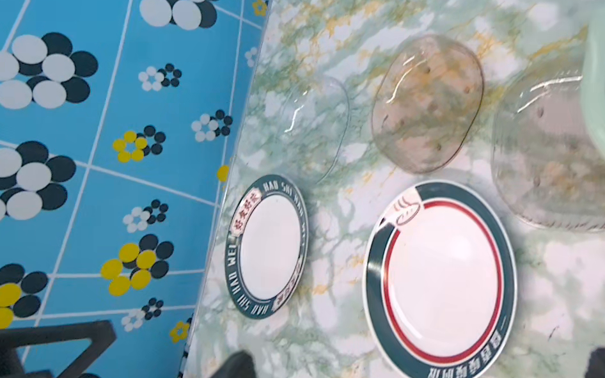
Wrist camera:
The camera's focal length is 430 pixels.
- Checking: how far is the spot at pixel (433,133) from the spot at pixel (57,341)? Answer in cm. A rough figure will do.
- Approximately 35 cm.
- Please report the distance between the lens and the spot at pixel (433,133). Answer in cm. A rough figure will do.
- It's roughly 45 cm from the lens.
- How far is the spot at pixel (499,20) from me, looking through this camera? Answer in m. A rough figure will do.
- I'd estimate 0.41 m.
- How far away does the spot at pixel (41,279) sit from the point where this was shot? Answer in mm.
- Maybe 688 mm.
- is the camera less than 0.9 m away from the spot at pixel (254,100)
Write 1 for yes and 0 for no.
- 1
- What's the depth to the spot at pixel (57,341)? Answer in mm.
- Around 374 mm.
